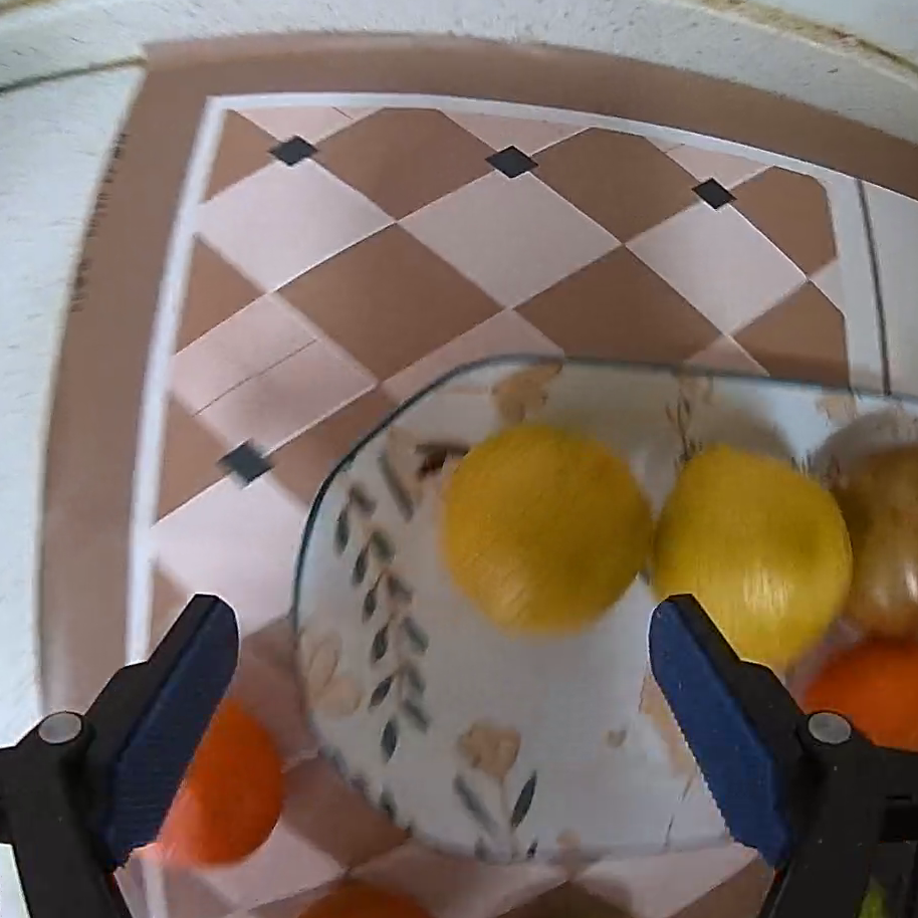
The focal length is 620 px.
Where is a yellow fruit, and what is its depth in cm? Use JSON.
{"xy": [544, 513], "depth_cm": 14.1}
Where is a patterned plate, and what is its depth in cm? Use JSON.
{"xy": [505, 749], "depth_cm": 18.3}
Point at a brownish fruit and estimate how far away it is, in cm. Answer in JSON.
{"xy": [913, 504], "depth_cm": 14.2}
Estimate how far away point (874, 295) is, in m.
0.215
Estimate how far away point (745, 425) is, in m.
0.186
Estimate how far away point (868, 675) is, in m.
0.148
